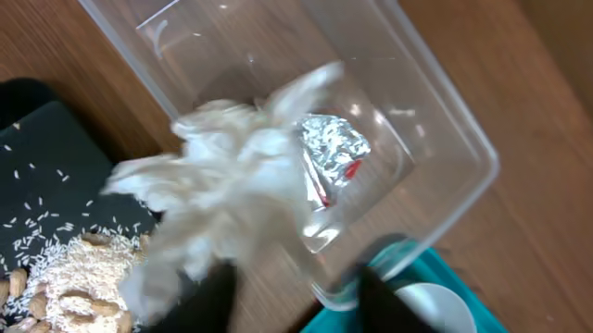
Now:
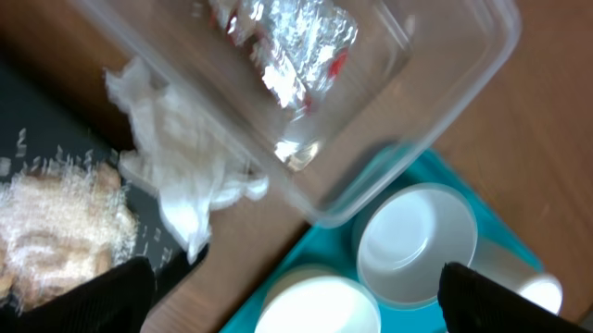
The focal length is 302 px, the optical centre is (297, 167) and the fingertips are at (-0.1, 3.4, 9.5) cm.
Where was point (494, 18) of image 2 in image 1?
[480, 149]
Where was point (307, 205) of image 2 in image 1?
[320, 286]
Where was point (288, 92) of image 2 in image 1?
[312, 188]
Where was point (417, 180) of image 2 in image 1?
[422, 277]
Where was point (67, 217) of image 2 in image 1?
[105, 280]
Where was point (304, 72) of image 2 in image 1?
[325, 173]
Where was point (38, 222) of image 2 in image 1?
[80, 282]
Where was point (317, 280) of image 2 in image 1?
out of view
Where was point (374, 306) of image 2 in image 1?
out of view
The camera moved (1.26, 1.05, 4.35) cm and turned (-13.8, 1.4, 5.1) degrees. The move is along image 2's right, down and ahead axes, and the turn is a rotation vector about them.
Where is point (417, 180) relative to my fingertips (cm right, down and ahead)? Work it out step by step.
Match in image 1: (422, 277)
Lens distortion: small
Without the rotation = (422, 277) rotated by (13.8, -1.4, -5.1) degrees = (413, 189)
Disparity in y = 189 − 180 = 9 px, too small to triangulate
Depth ≈ 30.7 cm
Right of the camera = (x − centre x) × depth / focal length = (417 − 297) × 30.7 / 302 = 12.2 cm
Down from the camera = (y − centre y) × depth / focal length = (180 − 167) × 30.7 / 302 = 1.3 cm
Offset = (right, down, depth) − fingertips = (12.2, 1.3, 30.7) − (-0.1, 3.4, 9.5) = (12.3, -2.1, 21.2) cm
Between the fingers? no
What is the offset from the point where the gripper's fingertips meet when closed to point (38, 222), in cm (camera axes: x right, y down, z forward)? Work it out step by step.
Match in image 1: (80, 282)
Lens distortion: small
Without the rotation = (80, 282) rotated by (13.8, -1.4, -5.1) degrees = (91, 223)
Disparity in x = 91 − 38 = 53 px
Pixels from centre = 91 − 297 = -206 px
Depth = (focal length × move right − pixels from centre × move ahead) / disparity = (302 × 1.26 − (-206) × 4.35) / 53 = (380.52 − (-896.1)) / 53 = 1276.62 / 53 = 24.1 cm
Right of the camera ≈ -21.0 cm
Down from the camera ≈ 4.5 cm
Offset = (right, down, depth) − fingertips = (-21.0, 4.5, 24.1) − (-0.1, 3.4, 9.5) = (-20.9, 1.1, 14.6) cm
Between the fingers? no
